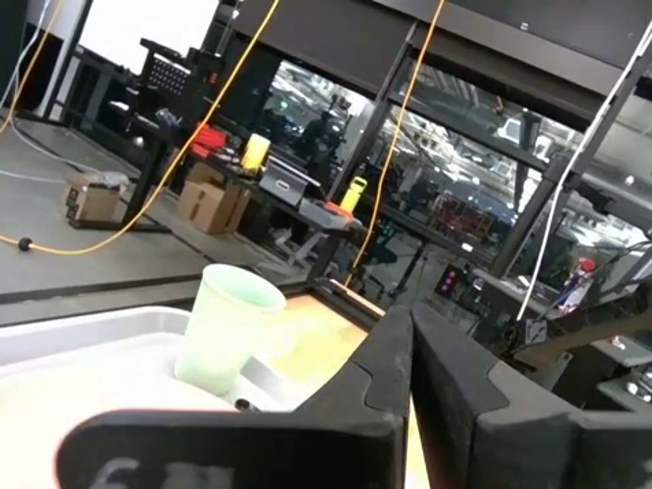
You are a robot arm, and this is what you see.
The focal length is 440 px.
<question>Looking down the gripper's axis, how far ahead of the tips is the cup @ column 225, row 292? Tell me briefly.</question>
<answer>About 28.2 cm along the axis.</answer>
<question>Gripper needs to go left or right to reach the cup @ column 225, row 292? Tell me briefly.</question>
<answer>From what I can see, left.</answer>
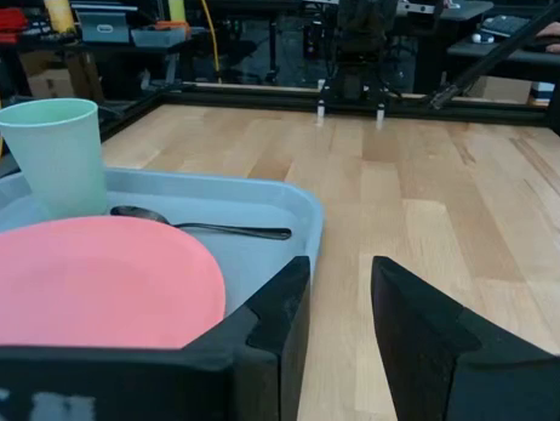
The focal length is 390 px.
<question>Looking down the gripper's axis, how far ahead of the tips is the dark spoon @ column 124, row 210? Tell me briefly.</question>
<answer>About 28.3 cm along the axis.</answer>
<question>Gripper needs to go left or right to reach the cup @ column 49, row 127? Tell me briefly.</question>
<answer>From what I can see, left.</answer>
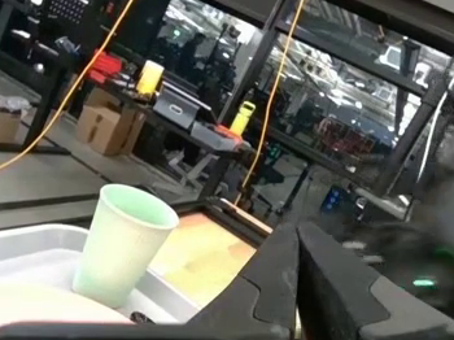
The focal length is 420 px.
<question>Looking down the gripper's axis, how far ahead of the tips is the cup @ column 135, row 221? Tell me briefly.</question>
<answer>About 24.8 cm along the axis.</answer>
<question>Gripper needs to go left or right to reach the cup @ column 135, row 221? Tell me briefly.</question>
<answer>From what I can see, left.</answer>
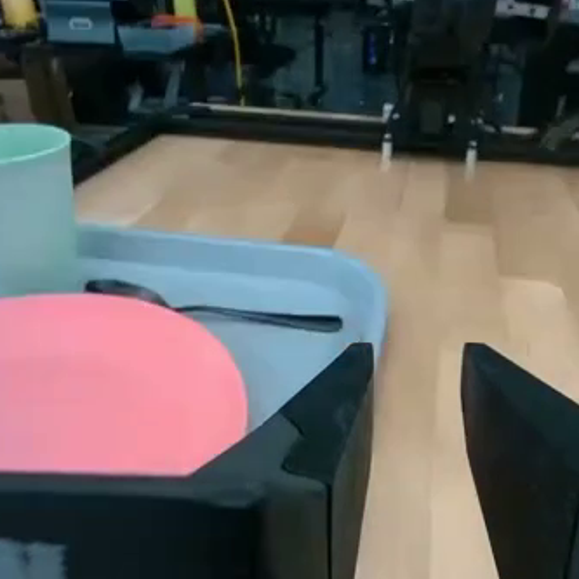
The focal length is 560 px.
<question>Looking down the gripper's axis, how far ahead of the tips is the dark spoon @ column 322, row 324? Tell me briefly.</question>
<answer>About 26.0 cm along the axis.</answer>
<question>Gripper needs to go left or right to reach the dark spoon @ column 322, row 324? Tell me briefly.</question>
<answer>From what I can see, left.</answer>
